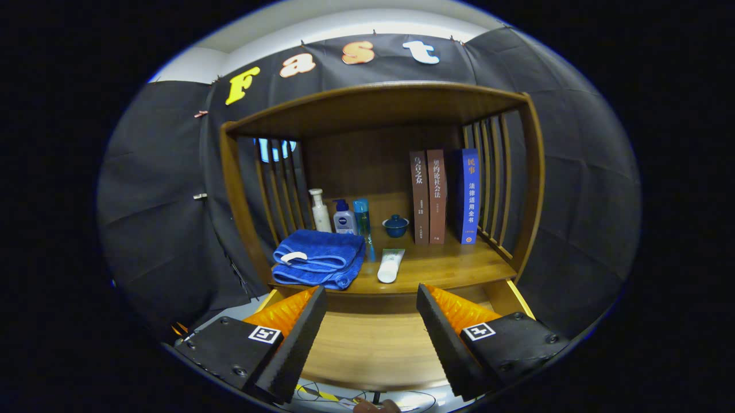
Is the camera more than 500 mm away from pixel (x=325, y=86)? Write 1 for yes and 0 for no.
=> 1
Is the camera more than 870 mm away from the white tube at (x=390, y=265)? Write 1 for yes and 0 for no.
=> 0
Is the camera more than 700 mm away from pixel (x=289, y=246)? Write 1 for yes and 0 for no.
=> 0
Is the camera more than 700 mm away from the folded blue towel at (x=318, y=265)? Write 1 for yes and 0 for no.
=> 0
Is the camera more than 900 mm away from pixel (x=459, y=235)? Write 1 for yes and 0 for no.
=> 0
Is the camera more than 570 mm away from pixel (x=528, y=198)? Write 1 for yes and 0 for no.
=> 0
